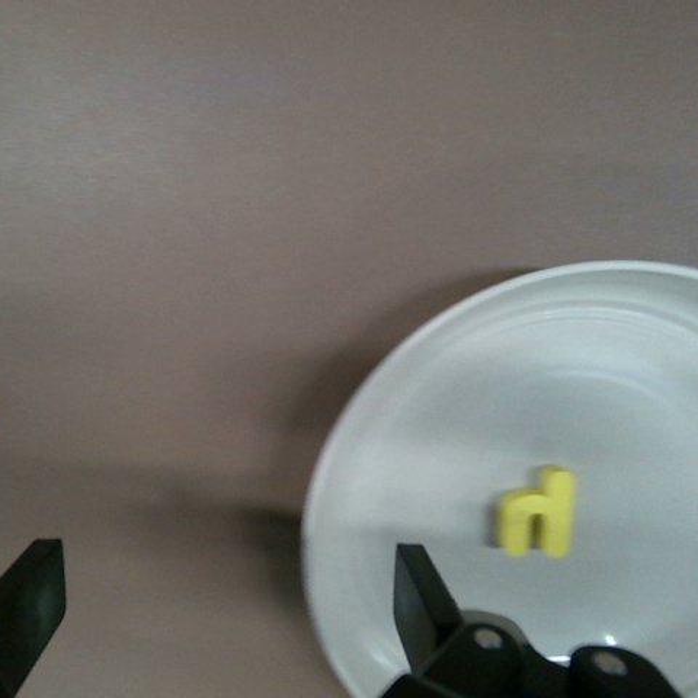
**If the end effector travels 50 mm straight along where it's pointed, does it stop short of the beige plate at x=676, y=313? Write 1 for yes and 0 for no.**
0

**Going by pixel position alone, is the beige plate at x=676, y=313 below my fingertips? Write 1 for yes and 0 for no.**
0

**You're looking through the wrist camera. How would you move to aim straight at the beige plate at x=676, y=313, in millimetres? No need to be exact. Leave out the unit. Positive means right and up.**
+148, +69

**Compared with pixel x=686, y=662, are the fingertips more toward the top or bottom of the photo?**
top

